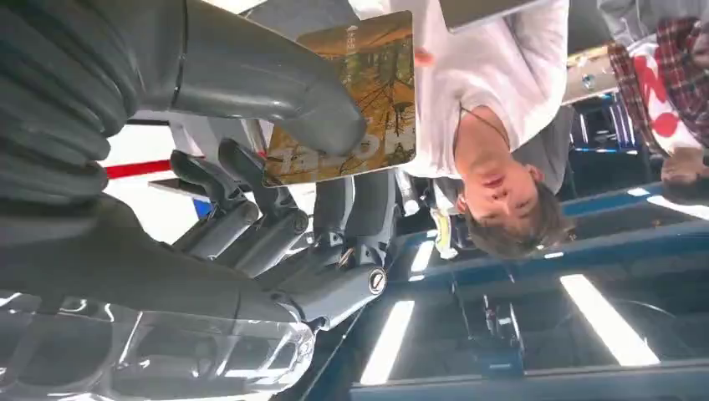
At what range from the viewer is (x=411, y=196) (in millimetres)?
2074

